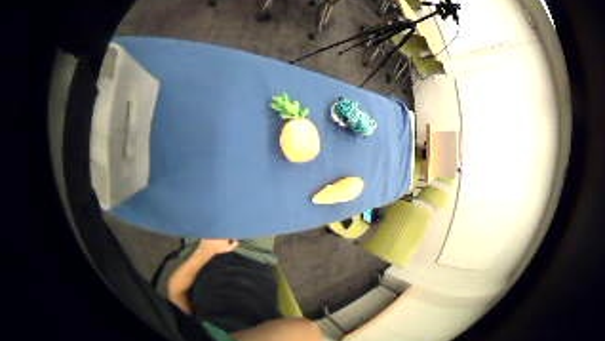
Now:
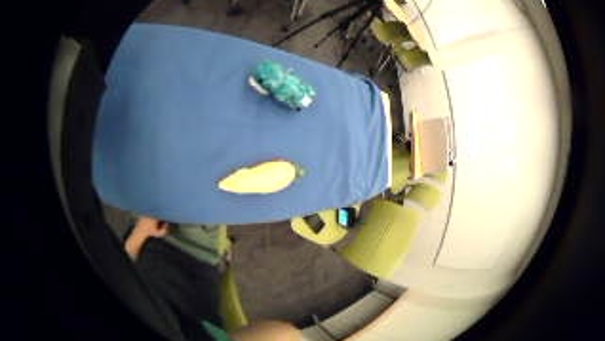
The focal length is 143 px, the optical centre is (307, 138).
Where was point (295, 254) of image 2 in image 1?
[317, 248]
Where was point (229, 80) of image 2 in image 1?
[322, 118]
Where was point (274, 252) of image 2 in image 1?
[298, 246]
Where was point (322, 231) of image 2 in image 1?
[351, 227]
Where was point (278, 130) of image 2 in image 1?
[352, 155]
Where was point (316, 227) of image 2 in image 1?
[346, 224]
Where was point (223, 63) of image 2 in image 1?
[316, 103]
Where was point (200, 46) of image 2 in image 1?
[295, 85]
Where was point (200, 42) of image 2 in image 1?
[294, 80]
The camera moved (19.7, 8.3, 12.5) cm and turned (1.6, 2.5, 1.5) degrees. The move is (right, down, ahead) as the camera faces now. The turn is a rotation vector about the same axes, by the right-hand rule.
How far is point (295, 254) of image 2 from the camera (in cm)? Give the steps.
Same point in image 1: (317, 248)
Lens distortion: too large to triangulate
Estimated depth ≈ 123.0 cm
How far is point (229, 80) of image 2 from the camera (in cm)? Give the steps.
Same point in image 1: (322, 118)
Lens distortion: too large to triangulate
Estimated depth ≈ 28.2 cm
